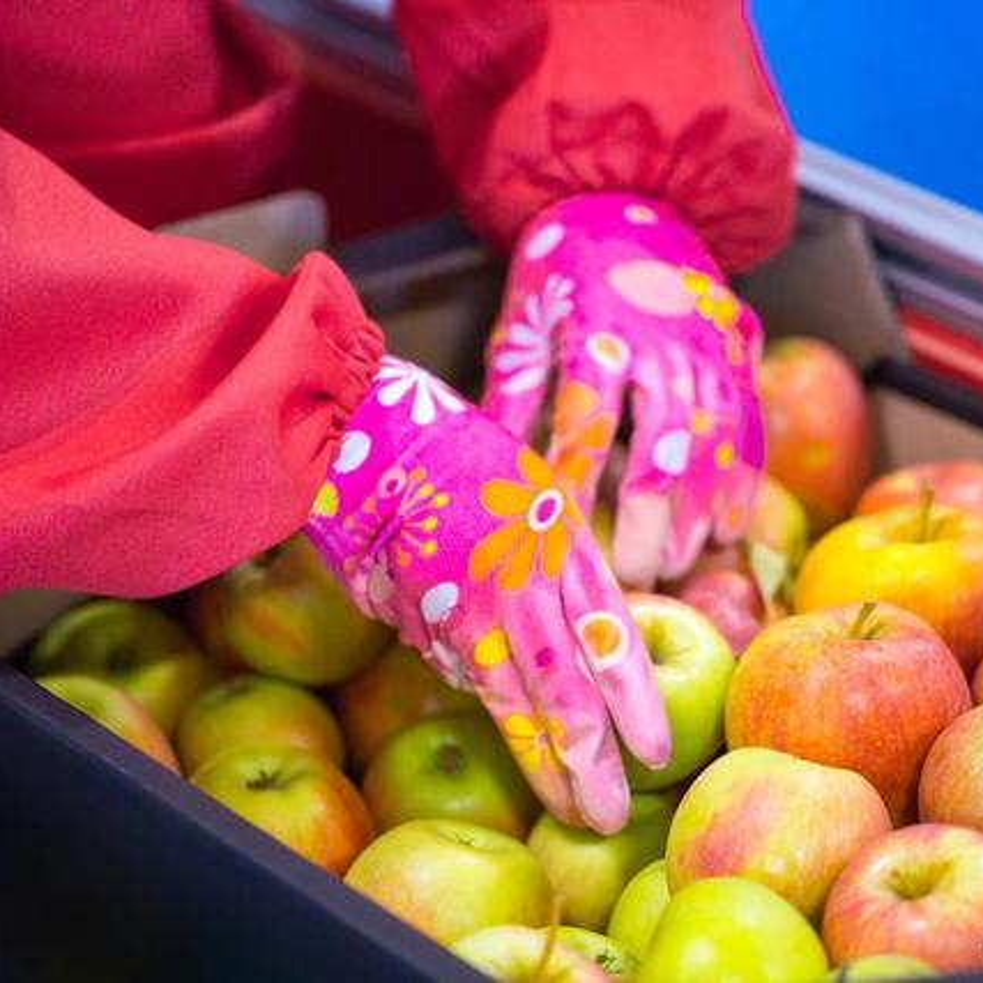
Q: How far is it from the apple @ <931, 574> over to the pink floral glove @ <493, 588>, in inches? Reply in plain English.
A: Roughly 6.7 inches.
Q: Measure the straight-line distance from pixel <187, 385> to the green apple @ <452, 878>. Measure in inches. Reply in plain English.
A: Just about 6.8 inches.
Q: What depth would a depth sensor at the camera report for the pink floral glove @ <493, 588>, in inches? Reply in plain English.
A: Maybe 32.4 inches.
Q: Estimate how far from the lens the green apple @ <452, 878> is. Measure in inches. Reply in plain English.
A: Looks like 32.2 inches.
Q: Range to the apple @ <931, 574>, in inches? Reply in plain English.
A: Estimated at 35.7 inches.
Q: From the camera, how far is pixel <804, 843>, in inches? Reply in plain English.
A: 31.1 inches from the camera.
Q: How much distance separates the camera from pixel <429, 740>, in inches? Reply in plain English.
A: I'd say 35.5 inches.
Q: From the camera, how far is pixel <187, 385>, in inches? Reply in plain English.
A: The camera is 31.7 inches from pixel <187, 385>.
